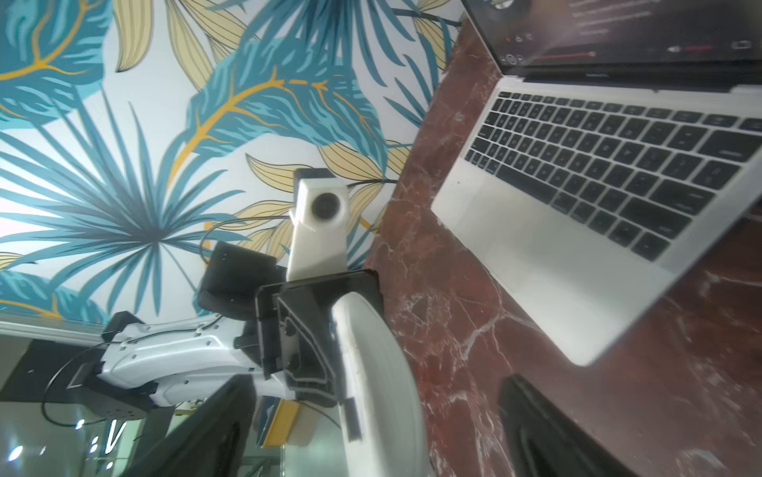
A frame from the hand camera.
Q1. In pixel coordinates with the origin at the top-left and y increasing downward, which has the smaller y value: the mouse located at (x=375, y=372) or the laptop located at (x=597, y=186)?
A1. The laptop

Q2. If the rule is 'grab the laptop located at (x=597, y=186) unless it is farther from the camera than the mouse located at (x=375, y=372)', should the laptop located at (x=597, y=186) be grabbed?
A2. No

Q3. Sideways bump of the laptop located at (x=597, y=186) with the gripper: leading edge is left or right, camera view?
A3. Right

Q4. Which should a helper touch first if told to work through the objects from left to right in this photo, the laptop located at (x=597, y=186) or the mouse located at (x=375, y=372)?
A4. The mouse

